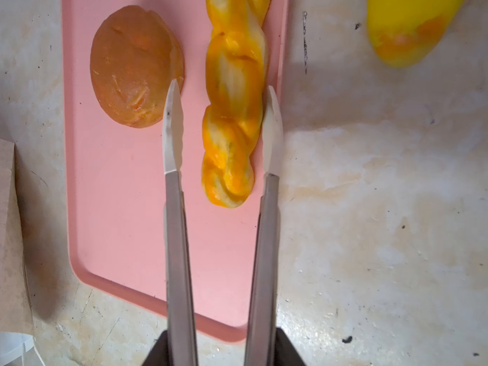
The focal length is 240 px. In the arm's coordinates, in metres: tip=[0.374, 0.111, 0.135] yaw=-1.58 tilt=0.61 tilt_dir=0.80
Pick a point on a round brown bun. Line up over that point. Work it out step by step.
Round brown bun: at (137, 56)
Where the gripper would land: (216, 346)
Error right in the image ~ -0.107 m
Error up in the image ~ 0.161 m
Image right, in the arm's axes = (cos(yaw), sin(yaw)) = (cos(-1.58), sin(-1.58)) = (-0.009, -1.000)
Image up, in the arm's axes = (-sin(yaw), cos(yaw)) = (1.000, -0.009)
Move = error right * image right + error up * image up = -0.107 * (-0.009, -1.000) + 0.161 * (1.000, -0.009) = (0.162, 0.106) m
Target = tip + move = (0.374, 0.111) + (0.162, 0.106) = (0.536, 0.217) m
Length of the move = sqrt(0.162**2 + 0.106**2) = 0.194 m
Lined up already (within 0.02 m)? 0.194 >= 0.02, so no
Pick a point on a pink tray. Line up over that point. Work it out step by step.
Pink tray: at (115, 177)
Where the gripper would land: (216, 346)
Error right in the image ~ -0.193 m
Error up in the image ~ 0.075 m
Image right, in the arm's axes = (cos(yaw), sin(yaw)) = (cos(-1.58), sin(-1.58)) = (-0.009, -1.000)
Image up, in the arm's axes = (-sin(yaw), cos(yaw)) = (1.000, -0.009)
Move = error right * image right + error up * image up = -0.193 * (-0.009, -1.000) + 0.075 * (1.000, -0.009) = (0.077, 0.192) m
Target = tip + move = (0.374, 0.111) + (0.077, 0.192) = (0.451, 0.303) m
Length of the move = sqrt(0.077**2 + 0.192**2) = 0.207 m
Lined up already (within 0.02 m)? 0.207 >= 0.02, so no
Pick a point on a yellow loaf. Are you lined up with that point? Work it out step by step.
Yellow loaf: at (237, 55)
Where the gripper would land: (216, 346)
Error right in the image ~ -0.027 m (measured in the arm's xy plane; from this camera angle, the point appears right of the landing spot)
Error up in the image ~ 0.153 m
Image right, in the arm's axes = (cos(yaw), sin(yaw)) = (cos(-1.58), sin(-1.58)) = (-0.009, -1.000)
Image up, in the arm's axes = (-sin(yaw), cos(yaw)) = (1.000, -0.009)
Move = error right * image right + error up * image up = -0.027 * (-0.009, -1.000) + 0.153 * (1.000, -0.009) = (0.153, 0.026) m
Target = tip + move = (0.374, 0.111) + (0.153, 0.026) = (0.527, 0.137) m
Length of the move = sqrt(0.153**2 + 0.026**2) = 0.155 m
Lined up (within 0.02 m)? 0.155 >= 0.02, so no
